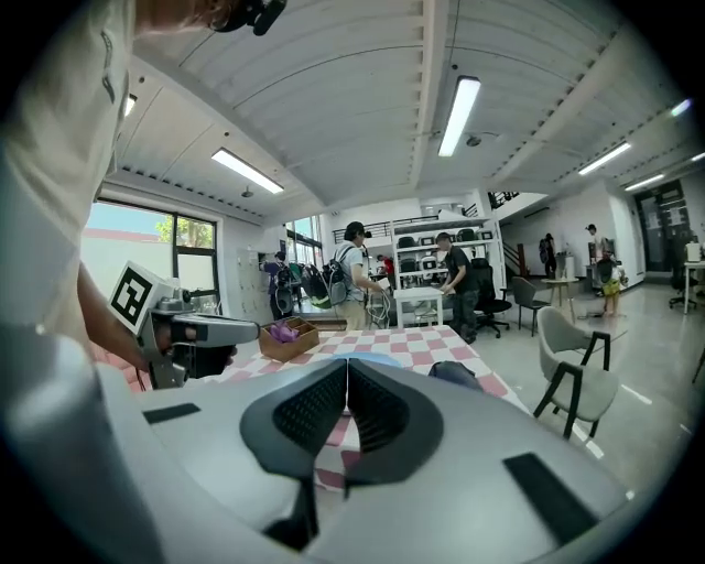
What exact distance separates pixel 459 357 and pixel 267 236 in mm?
4919

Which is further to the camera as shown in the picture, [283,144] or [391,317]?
[391,317]

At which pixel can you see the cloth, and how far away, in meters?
(455, 372), 0.311 meters

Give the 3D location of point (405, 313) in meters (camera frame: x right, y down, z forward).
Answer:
(1.094, 0.692, 3.132)

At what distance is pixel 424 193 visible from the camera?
3139 mm

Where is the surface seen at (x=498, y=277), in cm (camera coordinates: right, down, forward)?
(291.3, -2.2, 263.0)

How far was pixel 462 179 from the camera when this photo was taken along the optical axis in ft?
9.393

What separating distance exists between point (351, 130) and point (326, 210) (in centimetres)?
203.8

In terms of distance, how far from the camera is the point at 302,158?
7.022 feet

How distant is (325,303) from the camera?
143.4cm

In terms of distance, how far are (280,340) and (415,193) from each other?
3697 millimetres

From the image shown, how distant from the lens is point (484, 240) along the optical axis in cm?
250.6

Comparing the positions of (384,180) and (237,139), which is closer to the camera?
(237,139)

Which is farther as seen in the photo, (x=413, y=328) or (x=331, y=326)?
(x=331, y=326)

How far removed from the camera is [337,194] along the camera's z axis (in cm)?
346.5

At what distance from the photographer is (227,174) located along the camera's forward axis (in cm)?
206.9

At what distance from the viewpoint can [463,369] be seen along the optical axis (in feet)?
1.019

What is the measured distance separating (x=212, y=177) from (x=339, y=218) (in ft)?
14.854
